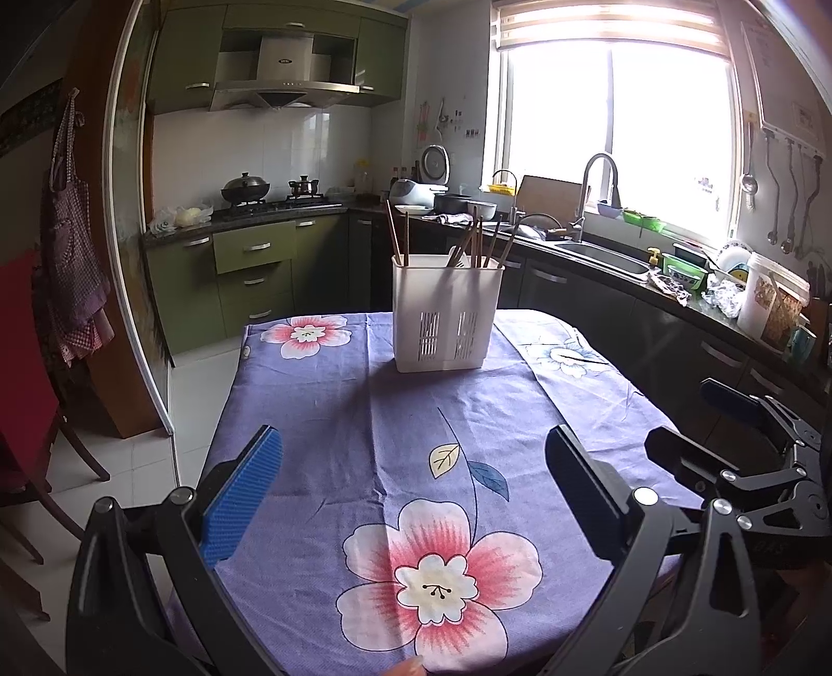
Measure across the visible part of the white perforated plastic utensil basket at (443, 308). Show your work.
Real size ≈ 13.9 cm
Edge pixels: (393, 313), (494, 312)
Size in pixels = √((494 − 393)² + (313 − 312)²) = 101 px
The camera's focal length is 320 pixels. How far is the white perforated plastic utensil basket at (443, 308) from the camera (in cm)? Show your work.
Depth = focal length × real size ÷ size in pixels = 320 × 13.9 ÷ 101 = 44.0 cm
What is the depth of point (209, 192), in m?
1.691
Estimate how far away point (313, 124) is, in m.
1.934
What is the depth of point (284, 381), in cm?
42.1
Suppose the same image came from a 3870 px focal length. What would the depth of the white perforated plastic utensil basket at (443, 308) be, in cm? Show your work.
Depth = focal length × real size ÷ size in pixels = 3870 × 13.9 ÷ 101 = 532.6 cm
